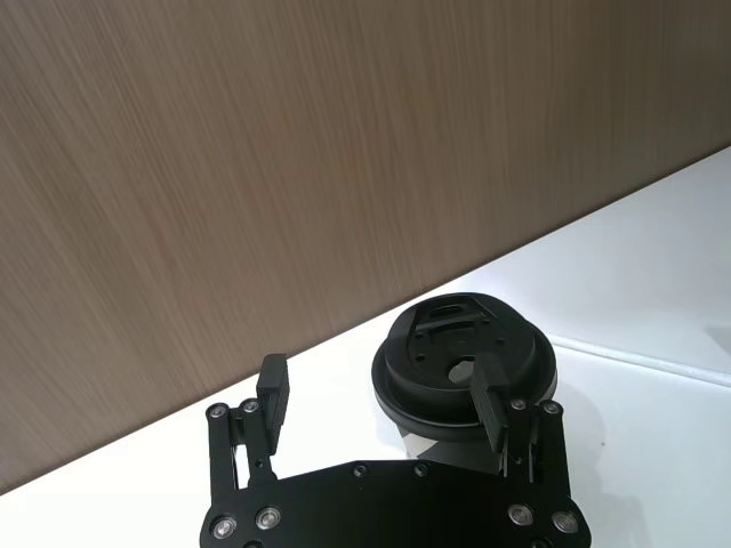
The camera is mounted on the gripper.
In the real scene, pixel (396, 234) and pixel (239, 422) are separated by 29.8 centimeters, point to point.
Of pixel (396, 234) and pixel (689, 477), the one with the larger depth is pixel (396, 234).
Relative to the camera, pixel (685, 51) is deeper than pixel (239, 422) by 34.6 centimeters.
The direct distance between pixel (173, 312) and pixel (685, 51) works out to 60.2 centimeters.
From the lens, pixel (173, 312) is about 35.9 centimeters away.
